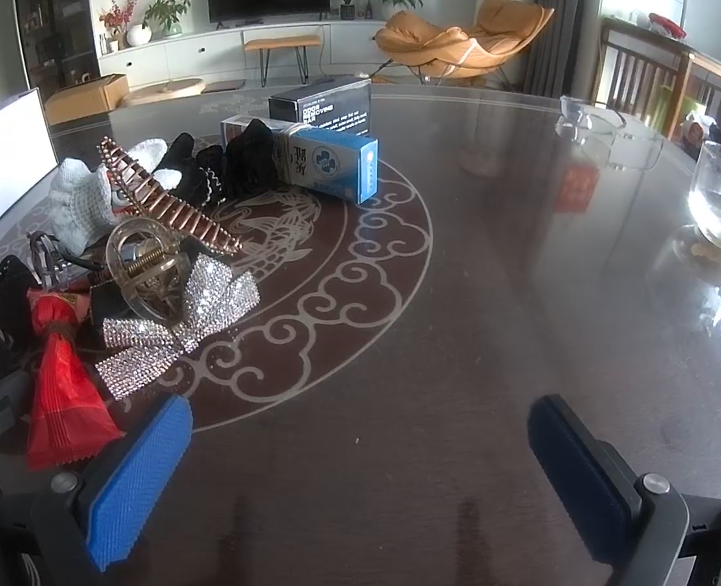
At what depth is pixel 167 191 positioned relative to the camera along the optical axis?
0.753 feet

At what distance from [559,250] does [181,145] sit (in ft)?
0.93

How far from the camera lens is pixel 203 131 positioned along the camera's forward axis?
39.0 cm

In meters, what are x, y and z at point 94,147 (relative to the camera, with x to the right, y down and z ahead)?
(-0.329, -0.178, 0.393)

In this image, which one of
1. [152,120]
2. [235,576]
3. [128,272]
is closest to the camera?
[235,576]

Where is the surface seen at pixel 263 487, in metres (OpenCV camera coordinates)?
(-0.039, 0.080, 0.148)

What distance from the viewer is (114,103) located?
7.394 feet

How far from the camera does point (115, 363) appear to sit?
16.5 cm

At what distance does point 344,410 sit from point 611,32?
2.58 meters

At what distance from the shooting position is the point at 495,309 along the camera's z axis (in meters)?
0.22

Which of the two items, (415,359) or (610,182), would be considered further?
(610,182)

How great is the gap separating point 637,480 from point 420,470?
0.333 feet

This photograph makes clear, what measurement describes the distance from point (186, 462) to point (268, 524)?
4.6cm

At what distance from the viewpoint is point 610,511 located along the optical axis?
0.06 metres

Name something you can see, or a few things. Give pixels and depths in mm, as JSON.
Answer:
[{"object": "blue-and-white carton", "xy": [331, 162], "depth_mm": 283}, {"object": "black box", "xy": [321, 108], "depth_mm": 325}, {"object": "dark table", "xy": [480, 289], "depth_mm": 234}, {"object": "long bronze hair clip", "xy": [169, 200], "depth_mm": 227}, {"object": "rhinestone bow", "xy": [191, 338], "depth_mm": 183}]

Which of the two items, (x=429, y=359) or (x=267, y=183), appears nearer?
(x=429, y=359)

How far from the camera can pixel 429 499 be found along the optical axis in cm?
14.6

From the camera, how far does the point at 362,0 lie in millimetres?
2305
